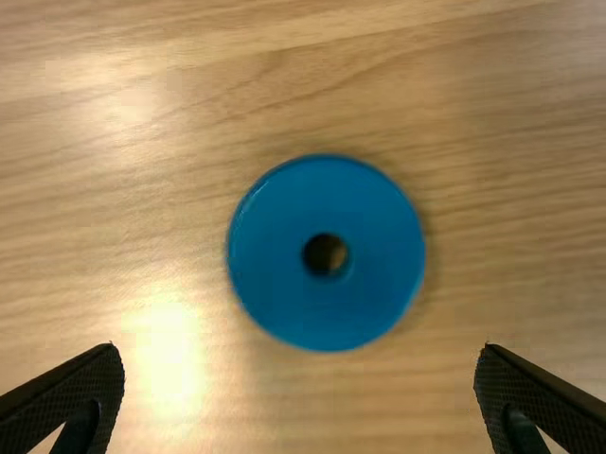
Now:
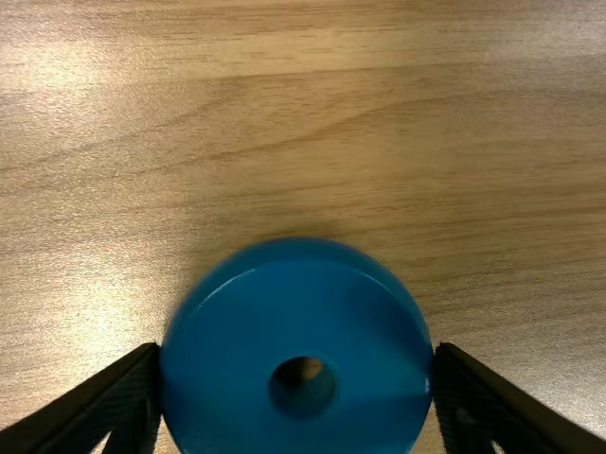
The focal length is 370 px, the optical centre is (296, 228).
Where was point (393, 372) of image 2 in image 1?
[406, 242]
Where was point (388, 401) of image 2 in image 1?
[404, 265]
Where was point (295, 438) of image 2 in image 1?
[336, 295]
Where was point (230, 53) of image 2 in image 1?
[274, 34]
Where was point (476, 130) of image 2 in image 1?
[463, 70]
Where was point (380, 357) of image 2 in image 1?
[394, 231]
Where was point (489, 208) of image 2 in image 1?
[480, 129]
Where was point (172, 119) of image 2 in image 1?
[237, 84]
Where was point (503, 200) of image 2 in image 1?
[491, 121]
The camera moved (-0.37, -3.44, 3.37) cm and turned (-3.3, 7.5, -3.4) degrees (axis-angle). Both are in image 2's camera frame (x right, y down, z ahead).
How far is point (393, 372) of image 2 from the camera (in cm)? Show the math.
Match in image 1: (406, 242)
Lens distortion: small
Corrected for the turn = (406, 242) rotated by (3.3, -7.5, 3.4) degrees = (355, 225)
Shift in y = 225 - 372 = -147 px
Pixels from centre = 225 - 228 = -3 px
Depth = (focal length * move down - pixels from centre * move ahead) / shift = (370 * (-3.44) - (-3) * 3.37) / (-147) = (-1272.8 - (-10.11)) / (-147) = -1262.69 / (-147) = 8.6 cm
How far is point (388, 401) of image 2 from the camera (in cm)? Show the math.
Match in image 1: (404, 265)
Lens distortion: small
Corrected for the turn = (404, 265) rotated by (3.3, -7.5, 3.4) degrees = (351, 248)
Shift in y = 248 - 401 = -153 px
Pixels from centre = 248 - 228 = 20 px
Depth = (focal length * move down - pixels from centre * move ahead) / shift = (370 * (-3.44) - 20 * 3.37) / (-153) = (-1272.8 - 67.4) / (-153) = -1340.2 / (-153) = 8.8 cm
